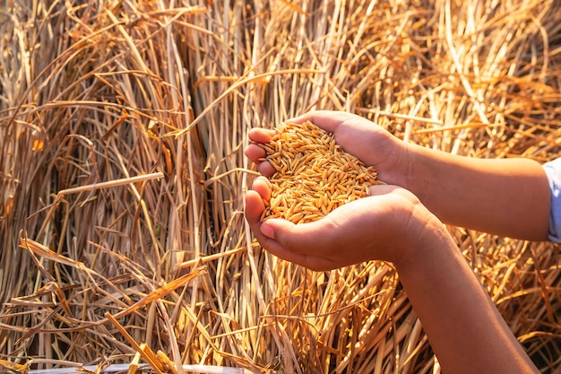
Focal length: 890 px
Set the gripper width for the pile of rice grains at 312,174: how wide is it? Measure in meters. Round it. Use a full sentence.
For the pile of rice grains at 312,174, the width is 0.10 meters.
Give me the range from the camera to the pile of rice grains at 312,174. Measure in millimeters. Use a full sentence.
The pile of rice grains at 312,174 has a depth from the camera of 798 millimeters.
